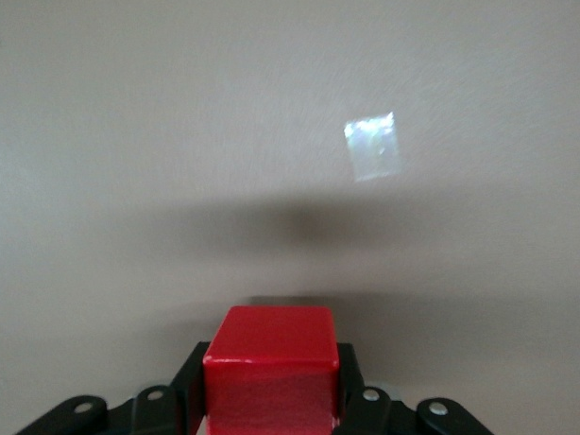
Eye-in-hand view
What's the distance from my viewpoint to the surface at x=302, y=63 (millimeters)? About 175 millimetres from the camera.
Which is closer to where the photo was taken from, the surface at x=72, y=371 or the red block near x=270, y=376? The closer one is the red block near x=270, y=376.
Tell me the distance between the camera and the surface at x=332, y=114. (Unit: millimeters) The depth is 177 millimetres.
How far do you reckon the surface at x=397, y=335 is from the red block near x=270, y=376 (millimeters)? Roughly 87 millimetres.
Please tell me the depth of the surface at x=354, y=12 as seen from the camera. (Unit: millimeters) Roughly 170 millimetres from the viewpoint.
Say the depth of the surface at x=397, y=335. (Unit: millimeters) Estimated at 188 millimetres.
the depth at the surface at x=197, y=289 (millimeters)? Somewhere near 194 millimetres.
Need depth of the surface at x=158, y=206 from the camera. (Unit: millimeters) 190 millimetres.
